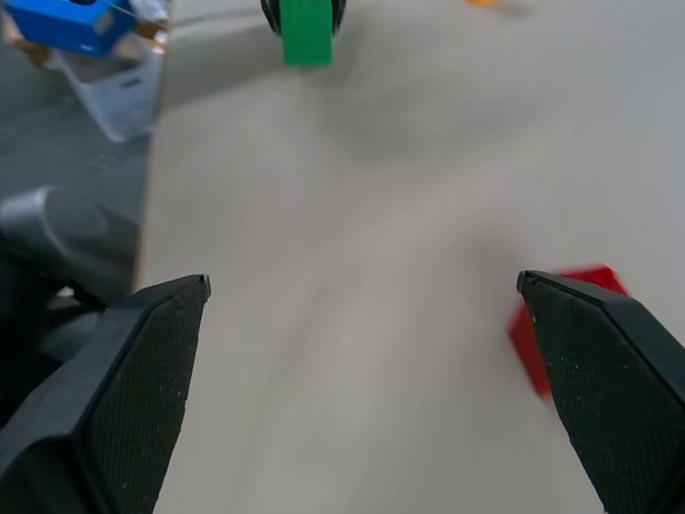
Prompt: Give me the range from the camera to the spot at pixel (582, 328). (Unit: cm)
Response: 7.9 centimeters.

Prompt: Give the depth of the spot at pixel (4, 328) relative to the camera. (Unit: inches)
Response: 14.0 inches.

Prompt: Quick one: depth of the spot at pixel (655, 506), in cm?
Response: 6.2 centimeters.

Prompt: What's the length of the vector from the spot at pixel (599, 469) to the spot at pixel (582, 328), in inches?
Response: 0.9 inches.

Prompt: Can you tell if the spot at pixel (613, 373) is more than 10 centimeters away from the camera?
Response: Nope.

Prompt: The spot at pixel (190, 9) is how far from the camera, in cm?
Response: 43.4 centimeters.

